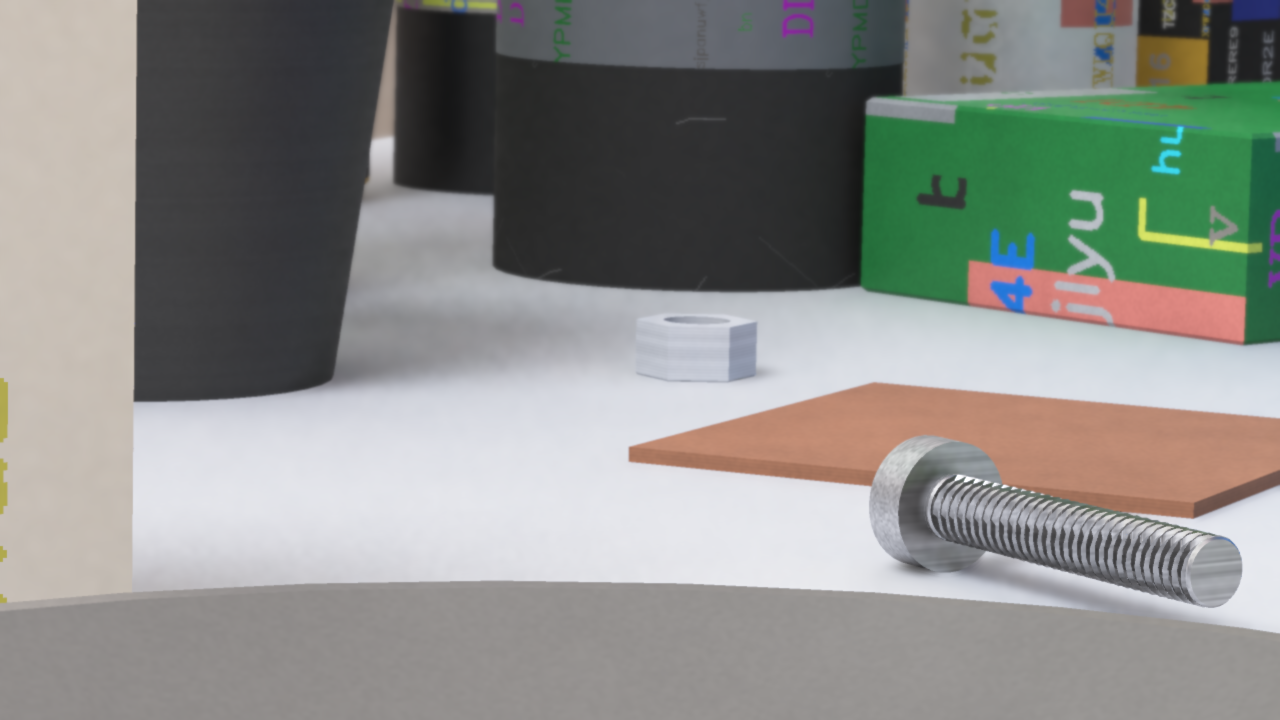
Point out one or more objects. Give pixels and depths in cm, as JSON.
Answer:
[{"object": "nut", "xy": [696, 347], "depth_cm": 65.7}, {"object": "tile", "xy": [1014, 434], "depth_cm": 59.7}]

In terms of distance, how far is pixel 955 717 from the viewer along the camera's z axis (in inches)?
13.21

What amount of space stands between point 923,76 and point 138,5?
0.290 m

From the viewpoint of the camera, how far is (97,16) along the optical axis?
0.372 meters

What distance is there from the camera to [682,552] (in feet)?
1.672

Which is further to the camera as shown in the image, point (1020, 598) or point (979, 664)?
point (1020, 598)

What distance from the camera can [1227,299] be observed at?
0.719 metres

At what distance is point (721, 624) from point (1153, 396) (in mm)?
317

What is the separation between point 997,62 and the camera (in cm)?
86.1

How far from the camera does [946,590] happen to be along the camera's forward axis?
489 mm

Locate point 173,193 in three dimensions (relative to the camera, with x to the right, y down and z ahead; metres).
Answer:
(-0.066, -0.024, 0.616)

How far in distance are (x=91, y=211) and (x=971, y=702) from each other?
9.1cm

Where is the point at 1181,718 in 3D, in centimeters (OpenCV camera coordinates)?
(4.1, 2.7, 33.0)

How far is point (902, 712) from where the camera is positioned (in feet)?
1.105

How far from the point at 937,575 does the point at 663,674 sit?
0.160 meters

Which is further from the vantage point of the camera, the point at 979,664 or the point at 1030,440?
the point at 1030,440

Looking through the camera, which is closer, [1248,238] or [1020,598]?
[1020,598]

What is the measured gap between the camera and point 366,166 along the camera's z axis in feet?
2.129
